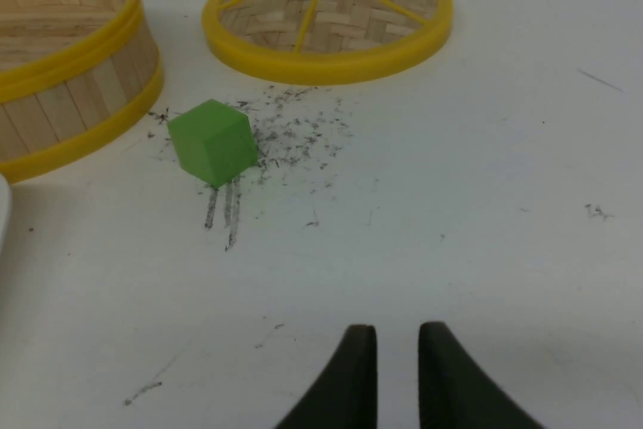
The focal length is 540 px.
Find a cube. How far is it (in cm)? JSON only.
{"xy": [210, 131], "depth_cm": 30.7}
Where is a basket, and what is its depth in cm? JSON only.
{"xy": [72, 81], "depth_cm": 32.5}
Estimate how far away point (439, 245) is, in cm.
28.5
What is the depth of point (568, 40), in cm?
44.7
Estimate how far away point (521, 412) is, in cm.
7.8
